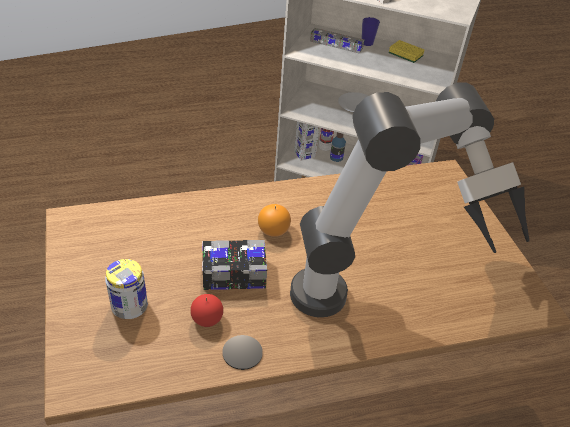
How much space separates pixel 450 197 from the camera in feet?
5.83

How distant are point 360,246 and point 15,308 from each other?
1530 mm

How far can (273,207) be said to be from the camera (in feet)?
5.19

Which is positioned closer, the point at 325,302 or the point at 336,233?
the point at 336,233

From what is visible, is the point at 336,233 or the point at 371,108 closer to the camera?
the point at 371,108

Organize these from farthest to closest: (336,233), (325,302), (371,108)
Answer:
(325,302) > (336,233) > (371,108)

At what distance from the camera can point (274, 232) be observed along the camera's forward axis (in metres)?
1.58

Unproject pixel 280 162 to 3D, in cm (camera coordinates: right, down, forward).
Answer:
(-2.0, -22.3, 278.6)

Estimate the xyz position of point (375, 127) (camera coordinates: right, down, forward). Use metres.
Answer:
(0.158, -0.150, 1.122)

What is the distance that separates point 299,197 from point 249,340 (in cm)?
50.1

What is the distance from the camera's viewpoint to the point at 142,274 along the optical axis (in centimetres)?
135.9

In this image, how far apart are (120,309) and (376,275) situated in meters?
0.61

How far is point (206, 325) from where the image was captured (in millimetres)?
1365

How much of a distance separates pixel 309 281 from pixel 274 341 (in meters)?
0.15

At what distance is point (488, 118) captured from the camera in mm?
1427

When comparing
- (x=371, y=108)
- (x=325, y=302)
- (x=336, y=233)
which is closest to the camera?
(x=371, y=108)

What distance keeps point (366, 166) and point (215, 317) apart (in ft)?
1.53

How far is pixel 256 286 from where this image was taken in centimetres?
147.9

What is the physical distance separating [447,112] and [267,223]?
508 millimetres

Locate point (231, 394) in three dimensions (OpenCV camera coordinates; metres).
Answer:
(-0.191, 0.646, 2.226)

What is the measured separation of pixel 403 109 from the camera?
1.16 metres

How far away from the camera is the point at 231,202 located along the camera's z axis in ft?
5.59
